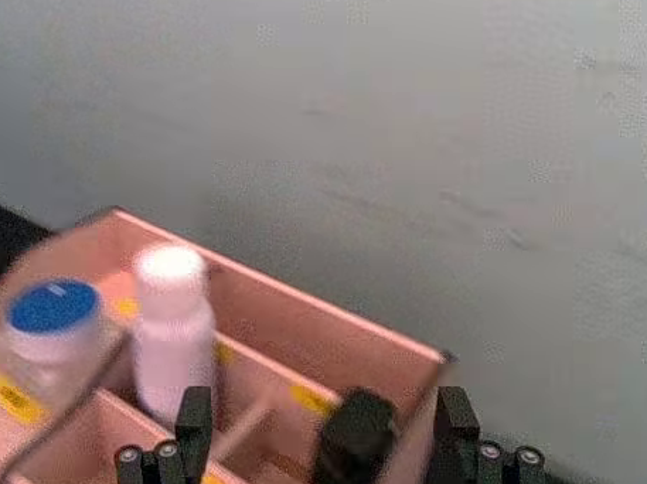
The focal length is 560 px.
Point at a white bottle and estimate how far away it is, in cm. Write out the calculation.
Location: (174, 330)
Opposite edges: (133, 336), (214, 336)
Size in pixels = 214 - 133 = 81 px
Actual size ≈ 4.2 cm
Distance = focal length · actual size / size in pixels = 560 · 4.2 / 81 = 29.0 cm
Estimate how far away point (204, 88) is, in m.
0.454
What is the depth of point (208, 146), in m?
0.478
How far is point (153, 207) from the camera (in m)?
0.550
